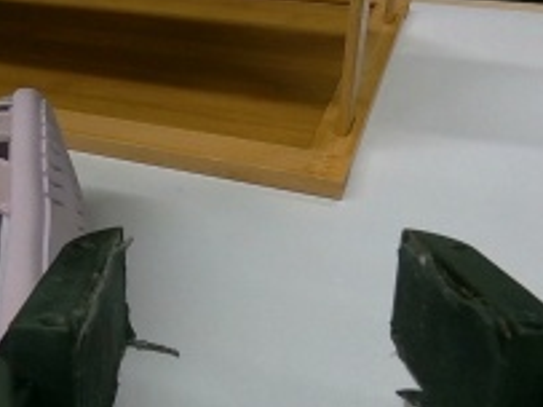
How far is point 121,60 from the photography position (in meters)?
0.347

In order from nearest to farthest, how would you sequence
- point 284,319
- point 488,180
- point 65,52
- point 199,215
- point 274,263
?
point 284,319
point 274,263
point 199,215
point 488,180
point 65,52

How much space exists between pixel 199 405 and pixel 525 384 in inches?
4.91

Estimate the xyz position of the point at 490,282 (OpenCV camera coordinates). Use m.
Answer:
(0.029, 0.011, 0.082)

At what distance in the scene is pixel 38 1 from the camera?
42.7cm

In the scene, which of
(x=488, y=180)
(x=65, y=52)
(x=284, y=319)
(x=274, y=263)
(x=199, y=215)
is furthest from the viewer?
(x=65, y=52)

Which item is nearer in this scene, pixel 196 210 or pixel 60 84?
pixel 196 210

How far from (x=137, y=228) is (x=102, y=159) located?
0.057m

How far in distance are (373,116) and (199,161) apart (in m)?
0.100

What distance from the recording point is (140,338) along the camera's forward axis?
0.195 metres

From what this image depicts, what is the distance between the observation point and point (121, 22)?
1.289 feet

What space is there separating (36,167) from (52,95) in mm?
174

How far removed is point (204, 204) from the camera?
25.1cm

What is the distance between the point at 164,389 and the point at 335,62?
8.95 inches

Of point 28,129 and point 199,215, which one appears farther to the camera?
point 199,215

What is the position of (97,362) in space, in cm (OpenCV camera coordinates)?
(-2.4, 2.2, 7.8)

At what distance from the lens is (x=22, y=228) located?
14.3 cm

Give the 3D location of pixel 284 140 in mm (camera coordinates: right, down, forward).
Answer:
(5, -30, 281)

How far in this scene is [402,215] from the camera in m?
0.249

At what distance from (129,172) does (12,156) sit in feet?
0.361

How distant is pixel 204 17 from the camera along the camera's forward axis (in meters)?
0.397

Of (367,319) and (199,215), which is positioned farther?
(199,215)

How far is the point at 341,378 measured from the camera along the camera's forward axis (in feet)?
0.609
